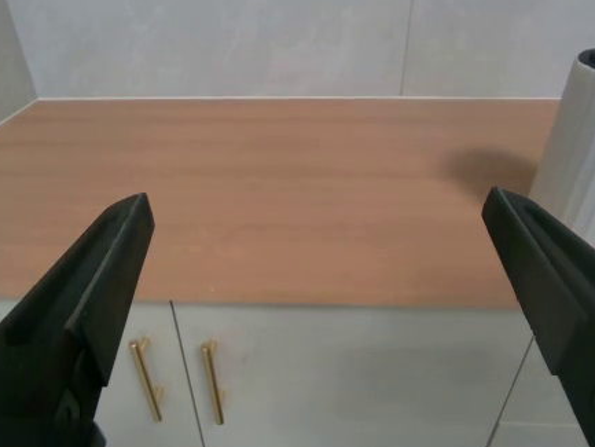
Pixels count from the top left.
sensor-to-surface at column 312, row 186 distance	25 in
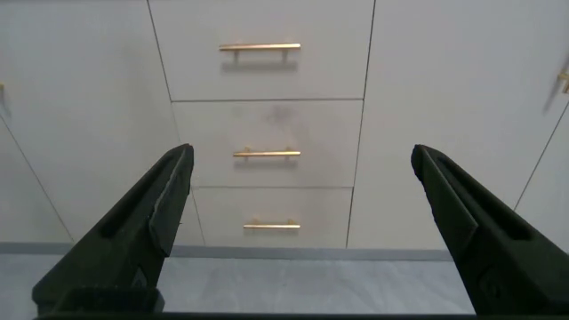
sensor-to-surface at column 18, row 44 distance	23 in
